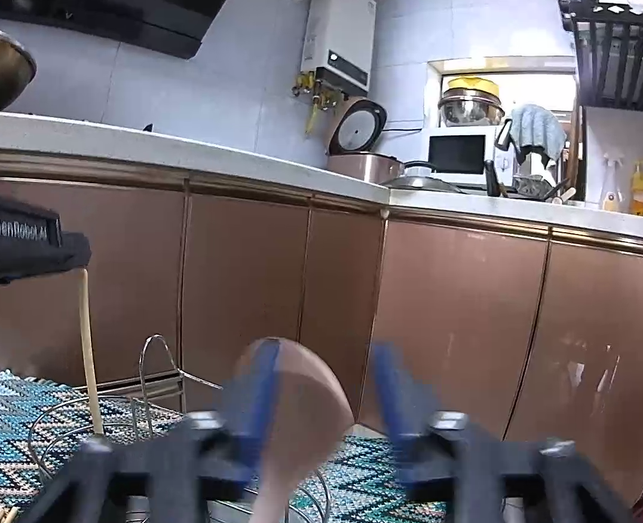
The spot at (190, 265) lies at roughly 581 mm from the camera.
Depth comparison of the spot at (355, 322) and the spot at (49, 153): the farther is the spot at (355, 322).
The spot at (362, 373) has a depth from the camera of 1053 mm.
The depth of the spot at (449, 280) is 900 mm.
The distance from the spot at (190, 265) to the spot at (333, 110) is 1213 mm.
